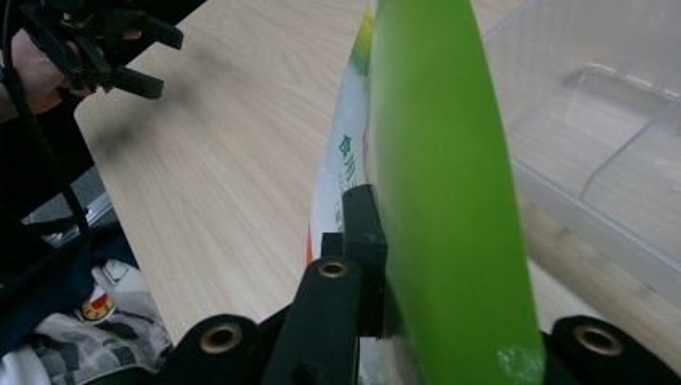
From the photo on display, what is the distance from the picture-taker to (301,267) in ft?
0.894

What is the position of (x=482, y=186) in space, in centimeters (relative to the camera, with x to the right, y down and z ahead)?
(2.5, -0.1, 6.1)

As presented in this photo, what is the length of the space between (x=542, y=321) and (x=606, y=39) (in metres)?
0.205

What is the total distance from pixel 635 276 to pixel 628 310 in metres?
0.020

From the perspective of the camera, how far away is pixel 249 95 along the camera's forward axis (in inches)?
15.56

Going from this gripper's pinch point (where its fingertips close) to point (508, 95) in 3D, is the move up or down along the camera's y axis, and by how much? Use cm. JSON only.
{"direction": "up", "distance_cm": 7.7}

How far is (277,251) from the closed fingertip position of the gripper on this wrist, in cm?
18.9

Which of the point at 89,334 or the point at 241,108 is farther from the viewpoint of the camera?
the point at 241,108

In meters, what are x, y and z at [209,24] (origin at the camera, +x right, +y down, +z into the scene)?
(-0.189, -0.243, 0.503)

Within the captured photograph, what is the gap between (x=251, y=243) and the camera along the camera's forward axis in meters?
0.298

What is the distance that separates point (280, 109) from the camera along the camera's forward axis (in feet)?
1.205

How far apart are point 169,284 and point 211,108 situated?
0.677 feet

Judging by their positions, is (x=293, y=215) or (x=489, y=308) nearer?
(x=489, y=308)

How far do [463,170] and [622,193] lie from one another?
22.8cm

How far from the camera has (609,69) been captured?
0.851 feet

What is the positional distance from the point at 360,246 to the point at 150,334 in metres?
0.327

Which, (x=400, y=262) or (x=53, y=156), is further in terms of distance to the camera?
(x=53, y=156)

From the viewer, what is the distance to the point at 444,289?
0.198ft

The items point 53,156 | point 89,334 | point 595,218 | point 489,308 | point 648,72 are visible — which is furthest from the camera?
point 53,156

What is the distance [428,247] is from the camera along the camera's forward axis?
6.4cm

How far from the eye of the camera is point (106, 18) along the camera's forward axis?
0.340m

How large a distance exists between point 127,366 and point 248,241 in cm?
15.1

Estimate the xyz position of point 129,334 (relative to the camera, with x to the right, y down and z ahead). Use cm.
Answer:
(-20.7, 14.0, 34.1)

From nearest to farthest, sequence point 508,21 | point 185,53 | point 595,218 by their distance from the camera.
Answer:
point 595,218 → point 508,21 → point 185,53

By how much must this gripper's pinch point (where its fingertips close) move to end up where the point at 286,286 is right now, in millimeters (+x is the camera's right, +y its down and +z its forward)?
(-50, 66, 156)

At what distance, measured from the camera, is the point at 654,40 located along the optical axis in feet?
0.750

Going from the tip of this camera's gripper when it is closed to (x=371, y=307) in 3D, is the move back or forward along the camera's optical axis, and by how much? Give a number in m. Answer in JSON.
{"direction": "back", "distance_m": 0.027}
